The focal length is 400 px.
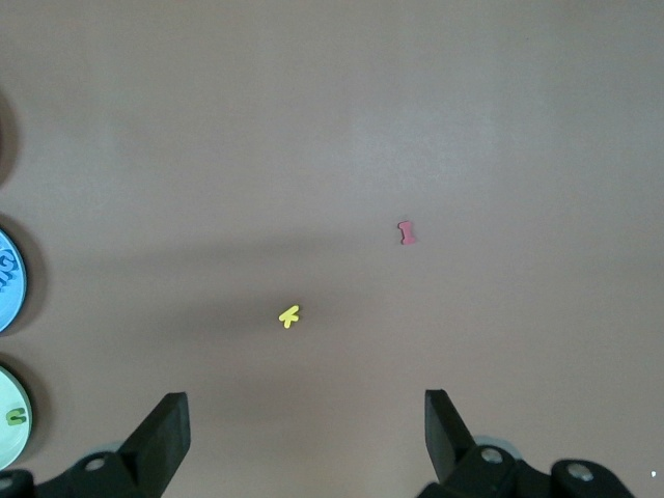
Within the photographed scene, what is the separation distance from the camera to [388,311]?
59.1 cm

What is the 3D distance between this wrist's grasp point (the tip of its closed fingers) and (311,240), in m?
0.423

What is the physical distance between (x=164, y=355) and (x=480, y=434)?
0.501 meters

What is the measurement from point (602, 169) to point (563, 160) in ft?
0.182

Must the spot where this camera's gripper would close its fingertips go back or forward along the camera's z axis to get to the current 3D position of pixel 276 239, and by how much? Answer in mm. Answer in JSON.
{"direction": "forward", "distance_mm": 417}

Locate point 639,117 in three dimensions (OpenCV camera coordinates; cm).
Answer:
(41.4, -18.1, 54.0)

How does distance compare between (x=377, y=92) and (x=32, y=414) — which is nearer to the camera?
(x=377, y=92)

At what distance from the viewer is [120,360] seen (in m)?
0.615

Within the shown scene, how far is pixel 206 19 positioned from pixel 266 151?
193 millimetres

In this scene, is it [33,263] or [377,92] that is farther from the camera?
[33,263]

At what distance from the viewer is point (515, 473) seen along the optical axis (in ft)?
0.323

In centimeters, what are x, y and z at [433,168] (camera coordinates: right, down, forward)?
(13.7, -11.4, 55.9)

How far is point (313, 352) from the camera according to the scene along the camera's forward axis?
1.981 ft

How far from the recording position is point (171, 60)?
1.800 ft

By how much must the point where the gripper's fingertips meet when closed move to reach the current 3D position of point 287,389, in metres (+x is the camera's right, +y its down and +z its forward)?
(-0.061, 0.153, 0.450)

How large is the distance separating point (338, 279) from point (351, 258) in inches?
1.40

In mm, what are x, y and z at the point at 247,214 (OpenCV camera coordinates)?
(-125, -52, 576)

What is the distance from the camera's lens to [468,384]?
23.75 inches

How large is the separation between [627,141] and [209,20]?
594 millimetres

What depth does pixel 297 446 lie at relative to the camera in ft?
2.058

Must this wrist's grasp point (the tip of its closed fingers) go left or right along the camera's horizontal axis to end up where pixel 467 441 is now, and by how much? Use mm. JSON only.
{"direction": "right", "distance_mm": 49}

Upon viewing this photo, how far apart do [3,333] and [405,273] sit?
621 millimetres

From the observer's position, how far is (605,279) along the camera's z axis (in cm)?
57.4

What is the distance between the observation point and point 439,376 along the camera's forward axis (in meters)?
0.603

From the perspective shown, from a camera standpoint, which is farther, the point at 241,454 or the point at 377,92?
the point at 241,454
